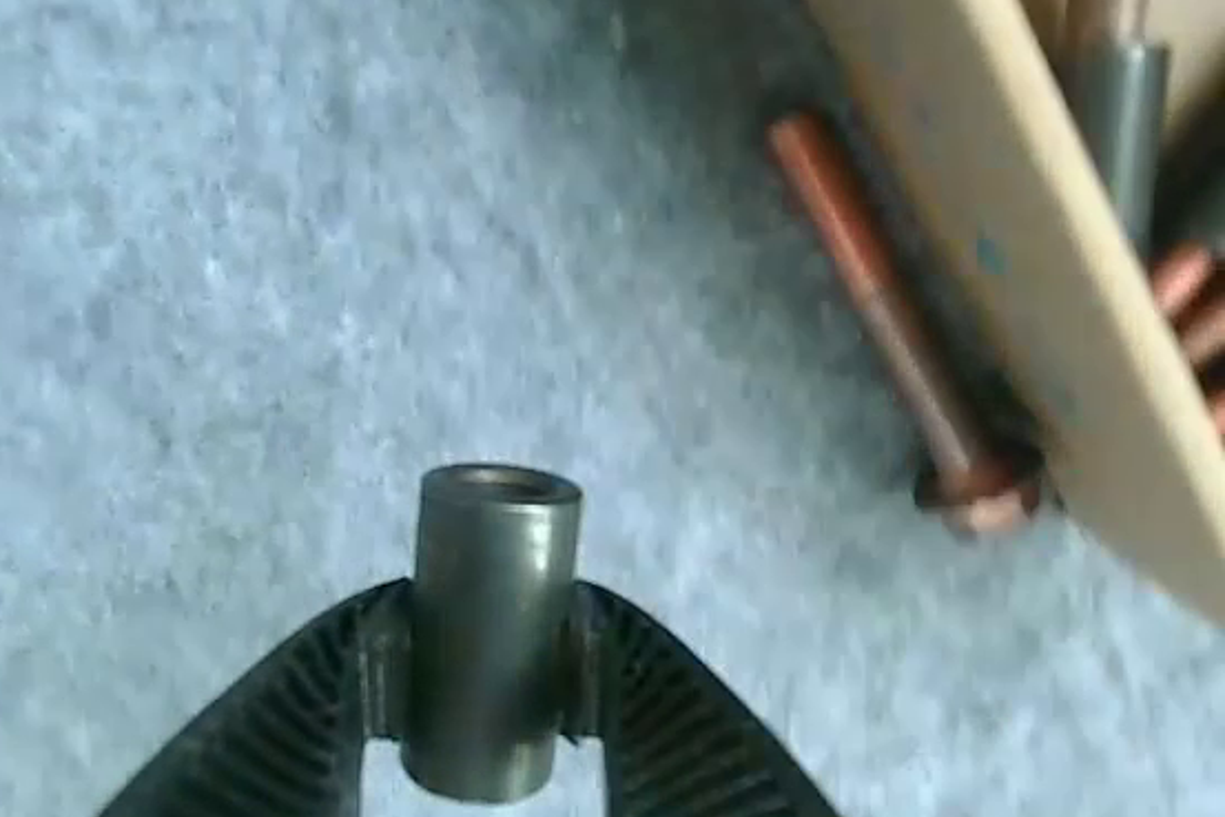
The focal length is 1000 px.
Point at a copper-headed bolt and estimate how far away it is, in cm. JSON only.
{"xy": [982, 483], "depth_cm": 15.4}
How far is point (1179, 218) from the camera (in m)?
0.145
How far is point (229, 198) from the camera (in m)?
0.151
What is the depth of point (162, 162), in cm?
15.0
